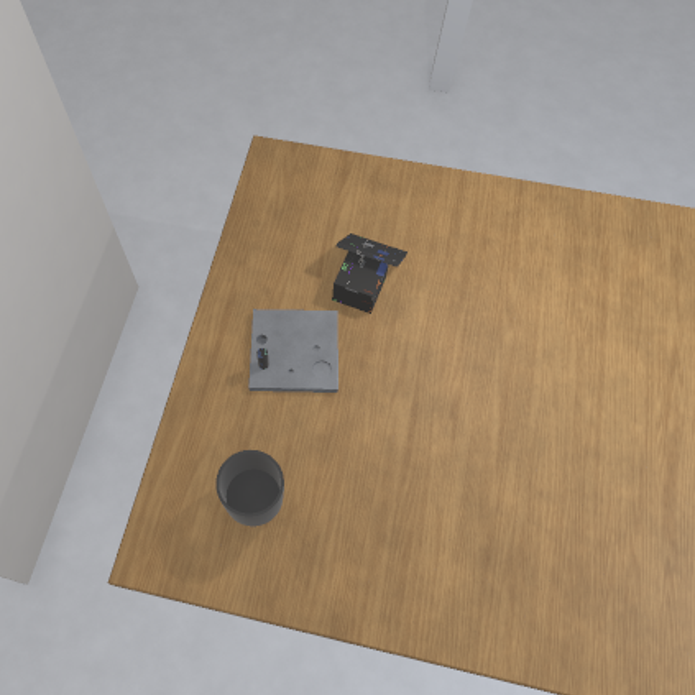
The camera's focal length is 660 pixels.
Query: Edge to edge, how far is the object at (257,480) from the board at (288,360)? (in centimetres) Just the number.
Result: 11
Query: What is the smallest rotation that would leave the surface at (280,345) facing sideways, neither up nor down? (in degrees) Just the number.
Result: 90
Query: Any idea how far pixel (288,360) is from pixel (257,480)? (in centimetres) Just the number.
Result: 18
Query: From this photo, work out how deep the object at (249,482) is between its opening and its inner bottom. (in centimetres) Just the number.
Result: 7
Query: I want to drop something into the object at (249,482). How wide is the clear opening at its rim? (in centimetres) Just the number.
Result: 8
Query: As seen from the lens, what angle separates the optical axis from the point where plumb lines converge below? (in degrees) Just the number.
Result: 27
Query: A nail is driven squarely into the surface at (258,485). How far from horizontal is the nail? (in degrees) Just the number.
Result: 90
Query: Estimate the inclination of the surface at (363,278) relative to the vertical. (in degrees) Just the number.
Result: 90
